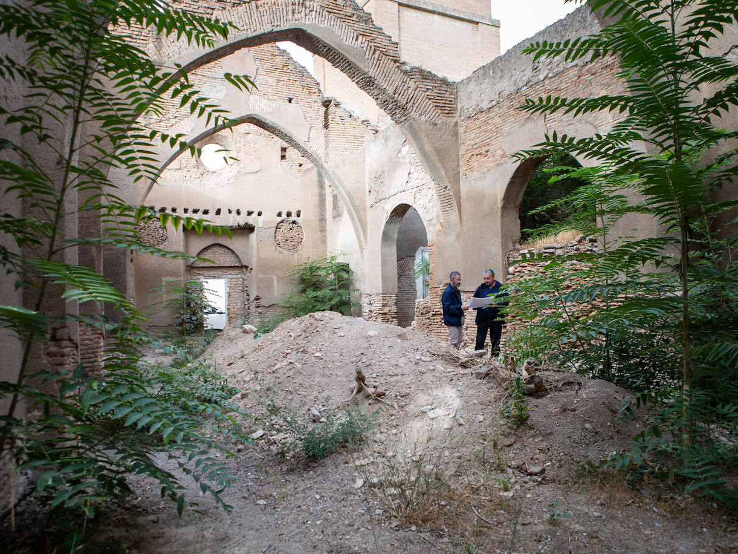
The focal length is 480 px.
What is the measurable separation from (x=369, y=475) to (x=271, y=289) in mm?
11943

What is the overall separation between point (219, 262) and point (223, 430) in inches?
430

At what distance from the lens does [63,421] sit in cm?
185

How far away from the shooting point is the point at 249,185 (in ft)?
47.1

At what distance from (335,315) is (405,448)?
13.5 feet

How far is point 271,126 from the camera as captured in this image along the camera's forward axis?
12.7 metres

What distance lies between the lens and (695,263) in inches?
122

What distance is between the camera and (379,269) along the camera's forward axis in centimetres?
1249

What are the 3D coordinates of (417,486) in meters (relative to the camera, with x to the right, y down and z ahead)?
(0.29, 1.25, 2.86)

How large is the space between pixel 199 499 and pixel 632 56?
365 centimetres

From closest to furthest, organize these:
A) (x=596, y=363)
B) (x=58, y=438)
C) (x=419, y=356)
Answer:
(x=58, y=438) < (x=596, y=363) < (x=419, y=356)

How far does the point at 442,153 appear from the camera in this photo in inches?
381

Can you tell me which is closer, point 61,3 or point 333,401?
point 61,3

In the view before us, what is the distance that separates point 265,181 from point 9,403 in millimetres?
12463

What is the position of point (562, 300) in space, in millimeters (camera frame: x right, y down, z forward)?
(1205, 145, 3013)

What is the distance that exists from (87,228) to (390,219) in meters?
7.86

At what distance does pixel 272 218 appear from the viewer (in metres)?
14.7

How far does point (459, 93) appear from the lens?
9784mm

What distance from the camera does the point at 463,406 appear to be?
3996mm

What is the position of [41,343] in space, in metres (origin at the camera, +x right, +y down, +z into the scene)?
(-2.42, 0.49, 3.49)

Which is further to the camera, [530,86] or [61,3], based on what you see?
[530,86]

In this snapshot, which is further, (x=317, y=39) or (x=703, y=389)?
(x=317, y=39)

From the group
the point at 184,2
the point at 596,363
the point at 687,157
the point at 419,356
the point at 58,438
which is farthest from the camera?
the point at 184,2
